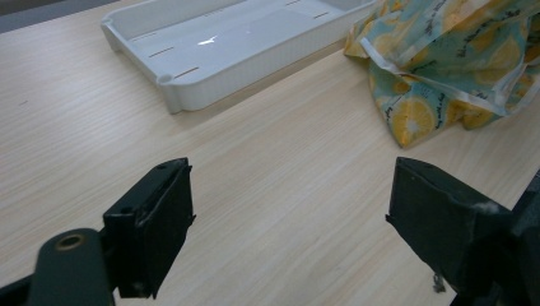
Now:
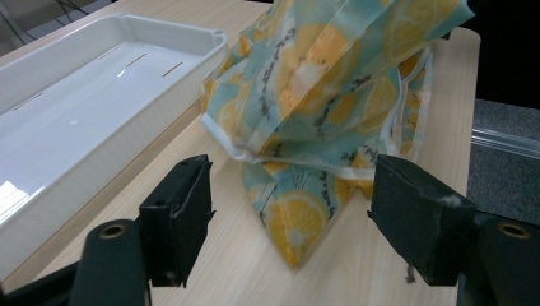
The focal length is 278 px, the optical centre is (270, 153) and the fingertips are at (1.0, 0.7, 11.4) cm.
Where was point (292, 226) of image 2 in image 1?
[412, 118]
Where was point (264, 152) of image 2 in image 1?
[408, 66]
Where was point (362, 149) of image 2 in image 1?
[475, 92]
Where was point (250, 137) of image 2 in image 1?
[404, 51]
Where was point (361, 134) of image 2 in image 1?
[476, 82]
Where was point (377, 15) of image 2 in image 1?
out of view
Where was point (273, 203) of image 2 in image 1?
[403, 100]
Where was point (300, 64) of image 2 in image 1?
out of view
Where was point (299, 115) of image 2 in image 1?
[456, 31]
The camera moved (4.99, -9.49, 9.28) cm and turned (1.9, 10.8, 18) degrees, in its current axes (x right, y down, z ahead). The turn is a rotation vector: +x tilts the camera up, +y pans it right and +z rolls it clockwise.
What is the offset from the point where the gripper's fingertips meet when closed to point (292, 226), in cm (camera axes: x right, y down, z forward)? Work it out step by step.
In image 1: (412, 118)
Lens distortion: small
Without the rotation = (412, 118) rotated by (-1.9, -10.8, -18) degrees = (337, 98)
Parallax in y = 98 − 226 = -128 px
Pixels from centre = 98 − 153 = -55 px
Depth = (focal length × move down − pixels from centre × move ahead) / parallax = (278 × (-9.49) − (-55) × 9.28) / (-128) = (-2638.22 − (-510.4)) / (-128) = -2127.82 / (-128) = 16.6 cm
Right of the camera = (x − centre x) × depth / focal length = (292 − 270) × 16.6 / 278 = 1.3 cm
Down from the camera = (y − centre y) × depth / focal length = (226 − 153) × 16.6 / 278 = 4.4 cm
From the fingertips = (right, down, depth) − fingertips = (1.3, 4.4, 16.6) − (1.0, 0.7, 11.4) = (0.3, 3.7, 5.2) cm
If I closed now, would that point be between the fingertips? no
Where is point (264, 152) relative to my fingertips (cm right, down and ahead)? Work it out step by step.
In image 1: (408, 66)
Lens distortion: small
Without the rotation = (408, 66) rotated by (-1.9, -10.8, -18) degrees = (318, 53)
Parallax in y = 53 − 152 = -99 px
Pixels from centre = 53 − 153 = -100 px
Depth = (focal length × move down − pixels from centre × move ahead) / parallax = (278 × (-9.49) − (-100) × 9.28) / (-99) = (-2638.22 − (-928)) / (-99) = -1710.22 / (-99) = 17.3 cm
Right of the camera = (x − centre x) × depth / focal length = (264 − 270) × 17.3 / 278 = -0.4 cm
Down from the camera = (y − centre y) × depth / focal length = (152 − 153) × 17.3 / 278 = -0.1 cm
From the fingertips = (right, down, depth) − fingertips = (-0.4, -0.1, 17.3) − (1.0, 0.7, 11.4) = (-1.4, -0.8, 5.9) cm
If I closed now, would that point be between the fingertips? no
